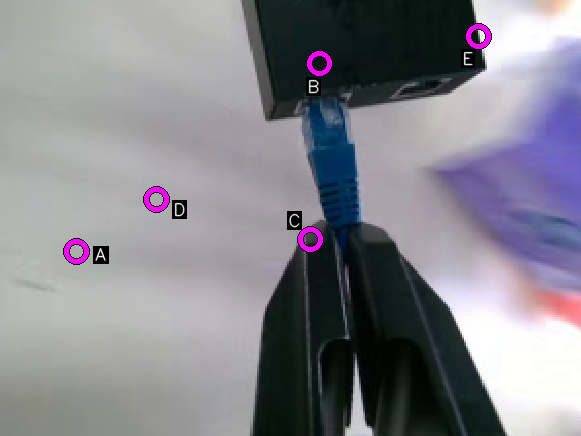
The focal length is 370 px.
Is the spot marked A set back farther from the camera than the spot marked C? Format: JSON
{"estimate": true}
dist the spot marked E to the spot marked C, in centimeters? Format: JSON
{"estimate_cm": 5.9}
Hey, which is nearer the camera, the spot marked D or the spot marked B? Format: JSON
{"estimate": "spot marked B"}
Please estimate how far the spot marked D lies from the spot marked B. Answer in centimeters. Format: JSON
{"estimate_cm": 7.6}
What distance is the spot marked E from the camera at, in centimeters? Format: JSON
{"estimate_cm": 8.2}
